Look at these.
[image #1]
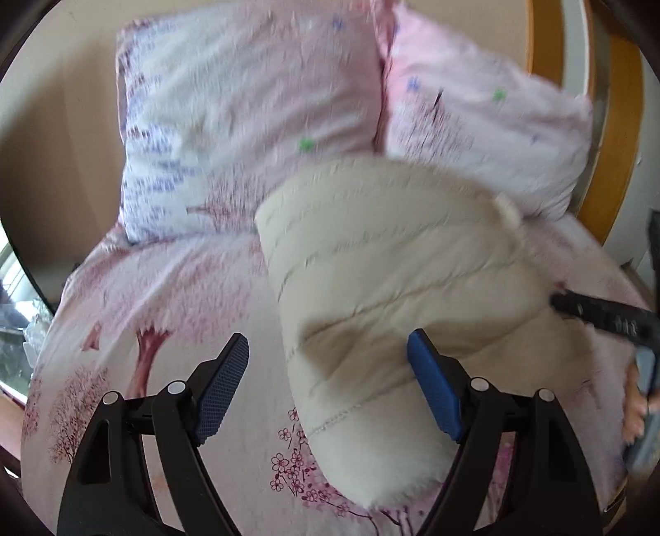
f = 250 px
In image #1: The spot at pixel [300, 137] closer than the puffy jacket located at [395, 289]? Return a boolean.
False
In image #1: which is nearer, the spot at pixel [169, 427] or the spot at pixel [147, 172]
spot at pixel [169, 427]
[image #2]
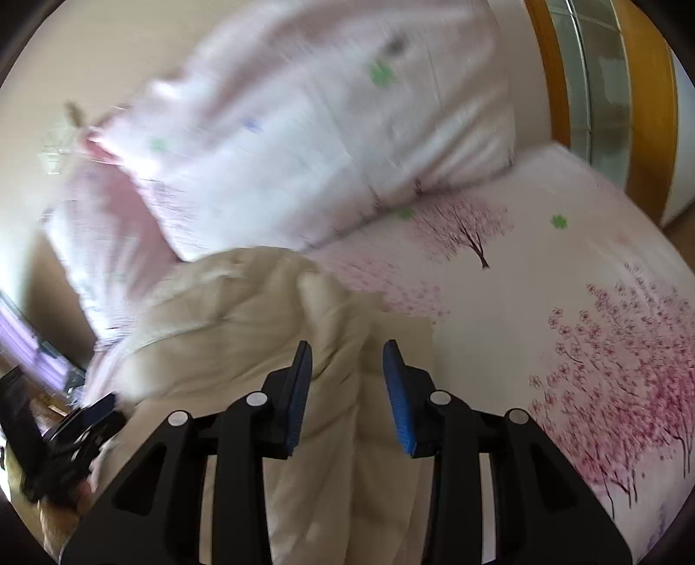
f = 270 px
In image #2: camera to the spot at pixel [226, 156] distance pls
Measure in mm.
238
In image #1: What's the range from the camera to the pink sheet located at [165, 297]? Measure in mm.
246
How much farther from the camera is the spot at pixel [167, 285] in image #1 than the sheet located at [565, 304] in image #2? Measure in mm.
90
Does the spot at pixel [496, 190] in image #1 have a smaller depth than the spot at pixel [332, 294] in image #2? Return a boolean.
False
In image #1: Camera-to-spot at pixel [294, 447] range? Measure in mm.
148
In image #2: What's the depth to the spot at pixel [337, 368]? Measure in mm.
132
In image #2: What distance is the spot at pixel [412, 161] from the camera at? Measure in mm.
253
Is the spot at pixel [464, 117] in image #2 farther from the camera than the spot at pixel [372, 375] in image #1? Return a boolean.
True
